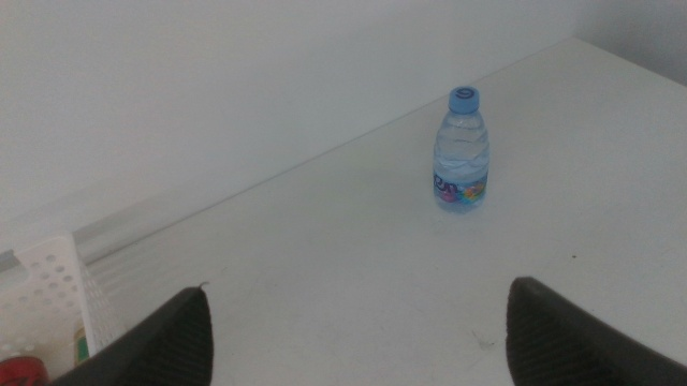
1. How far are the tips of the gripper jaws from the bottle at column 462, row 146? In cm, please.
The gap between the jaw tips and the bottle at column 462, row 146 is about 43.9 centimetres.
